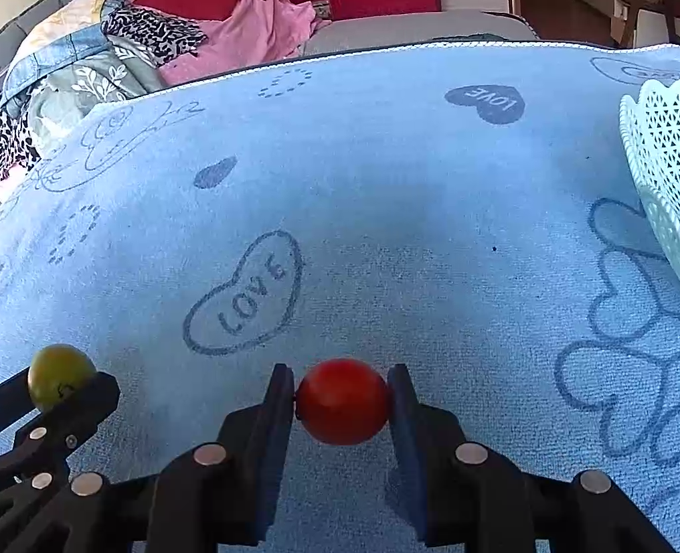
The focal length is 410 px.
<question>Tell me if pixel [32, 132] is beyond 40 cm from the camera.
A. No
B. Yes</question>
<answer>B</answer>
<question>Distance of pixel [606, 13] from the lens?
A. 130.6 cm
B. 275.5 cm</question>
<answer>B</answer>
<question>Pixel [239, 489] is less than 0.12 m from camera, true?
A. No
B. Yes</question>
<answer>B</answer>
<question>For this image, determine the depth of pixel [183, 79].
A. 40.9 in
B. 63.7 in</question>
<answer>A</answer>
